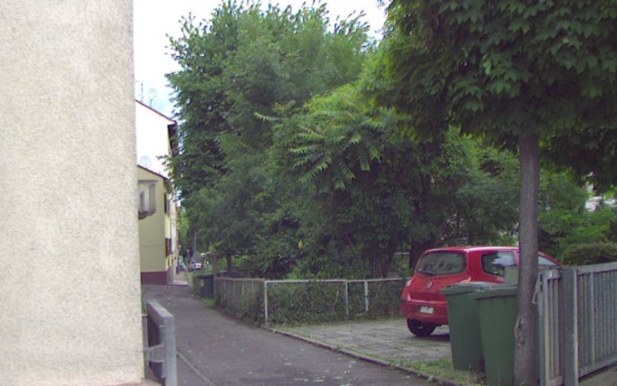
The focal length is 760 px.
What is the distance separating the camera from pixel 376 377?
29.8 ft

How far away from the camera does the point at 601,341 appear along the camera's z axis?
28.4 ft

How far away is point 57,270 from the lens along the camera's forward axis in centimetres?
327

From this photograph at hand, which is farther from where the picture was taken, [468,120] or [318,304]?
[318,304]

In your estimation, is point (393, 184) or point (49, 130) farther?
point (393, 184)

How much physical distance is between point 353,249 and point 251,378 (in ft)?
34.3

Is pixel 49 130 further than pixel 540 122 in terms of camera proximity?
No

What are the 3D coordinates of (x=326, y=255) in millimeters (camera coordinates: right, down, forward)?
(412, 1512, 19035)

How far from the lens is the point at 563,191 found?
2038 cm

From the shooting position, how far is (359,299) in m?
18.6

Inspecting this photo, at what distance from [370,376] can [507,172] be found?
403 inches

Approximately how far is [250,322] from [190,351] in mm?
4936

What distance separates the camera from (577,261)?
374 inches

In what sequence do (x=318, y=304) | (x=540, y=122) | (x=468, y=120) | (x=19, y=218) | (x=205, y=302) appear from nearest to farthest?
(x=19, y=218) < (x=540, y=122) < (x=468, y=120) < (x=318, y=304) < (x=205, y=302)

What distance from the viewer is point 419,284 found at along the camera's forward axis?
12.7m

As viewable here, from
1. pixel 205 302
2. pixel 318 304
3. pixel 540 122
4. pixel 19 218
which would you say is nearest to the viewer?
pixel 19 218

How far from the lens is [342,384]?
8.69m

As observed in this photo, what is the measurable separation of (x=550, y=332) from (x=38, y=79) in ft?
18.6

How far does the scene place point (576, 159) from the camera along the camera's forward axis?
11.1 metres

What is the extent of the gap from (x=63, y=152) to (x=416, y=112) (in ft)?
19.0

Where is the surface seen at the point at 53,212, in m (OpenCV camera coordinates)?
(-1.13, 0.08, 3.28)

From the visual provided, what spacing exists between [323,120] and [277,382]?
10.6 m

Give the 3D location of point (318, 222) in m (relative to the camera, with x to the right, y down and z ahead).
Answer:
(0.20, 0.71, 18.80)
